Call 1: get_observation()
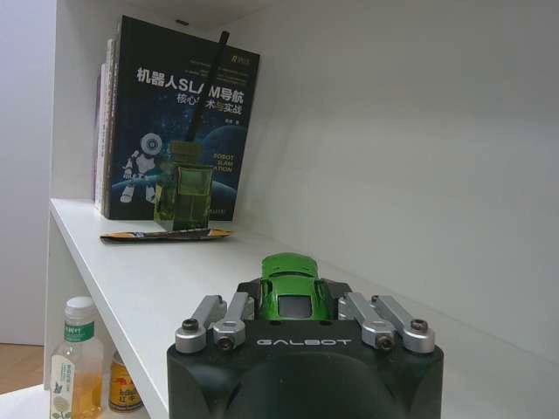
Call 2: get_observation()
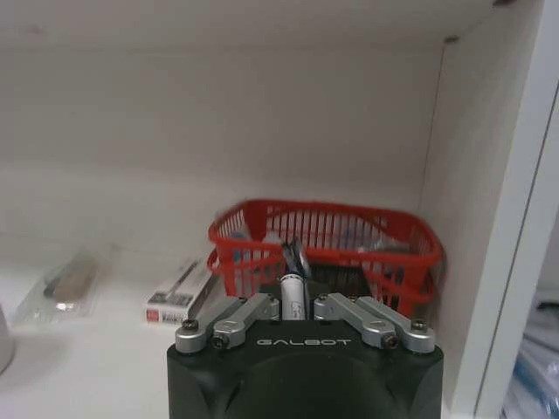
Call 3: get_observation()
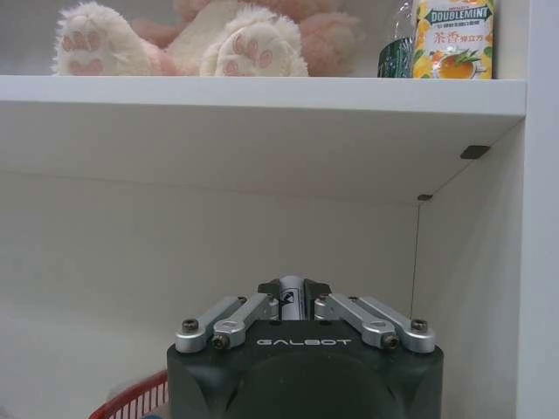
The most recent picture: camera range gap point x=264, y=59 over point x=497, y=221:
3.7cm.
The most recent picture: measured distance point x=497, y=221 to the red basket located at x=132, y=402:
32.7cm.
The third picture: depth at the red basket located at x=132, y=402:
30.9cm.
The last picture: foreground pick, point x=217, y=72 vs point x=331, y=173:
Point x=217, y=72.
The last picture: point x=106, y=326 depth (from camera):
43.8cm.
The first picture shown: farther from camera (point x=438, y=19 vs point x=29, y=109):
Point x=29, y=109.
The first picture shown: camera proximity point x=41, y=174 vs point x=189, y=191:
Point x=189, y=191.
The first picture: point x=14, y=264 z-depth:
173.5cm.
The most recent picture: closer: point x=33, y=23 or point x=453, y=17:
Point x=453, y=17.
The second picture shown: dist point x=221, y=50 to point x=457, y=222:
37.6cm.
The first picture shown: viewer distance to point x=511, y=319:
25.2cm.
